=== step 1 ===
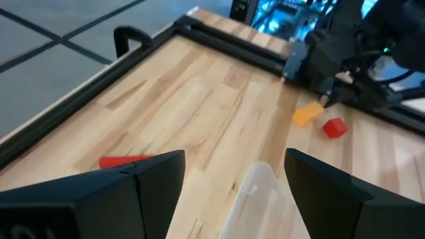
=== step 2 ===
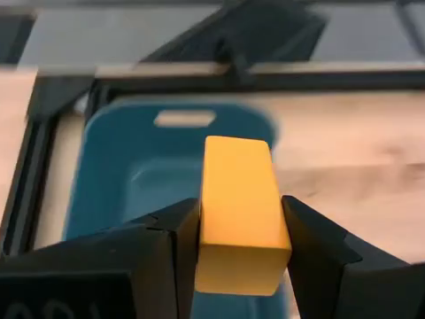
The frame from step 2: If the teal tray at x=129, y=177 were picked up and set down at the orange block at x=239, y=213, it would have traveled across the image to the right.
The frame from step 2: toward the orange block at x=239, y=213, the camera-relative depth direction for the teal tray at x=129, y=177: closer
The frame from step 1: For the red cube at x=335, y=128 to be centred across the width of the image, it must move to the left.
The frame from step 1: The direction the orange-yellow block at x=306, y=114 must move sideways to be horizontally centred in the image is left.
